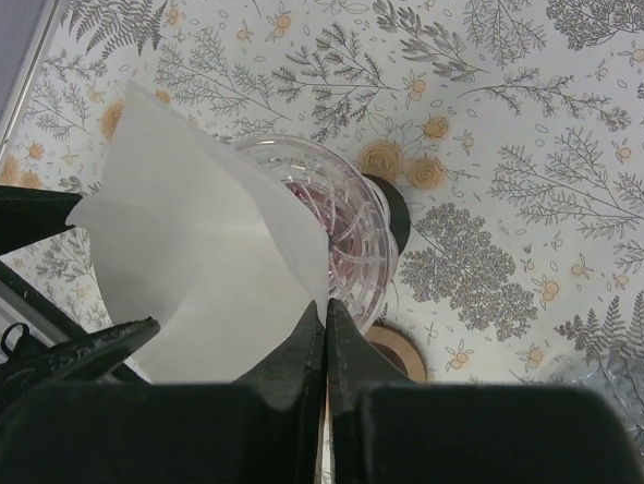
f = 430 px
Taking depth into account, point x=404, y=300 and point x=146, y=31 are 14.5 in apart.
Of point x=335, y=56 and point x=240, y=321, the camera is closer to point x=240, y=321.
Comparing point x=404, y=300 and point x=132, y=44, the more distant object is point x=132, y=44.
Point x=257, y=44 lies at roughly 15.9 in from the camera.
Point x=225, y=43 has a depth from the camera of 16.2 in.
From where the picture was taken, point x=146, y=31 is about 17.1 in away.
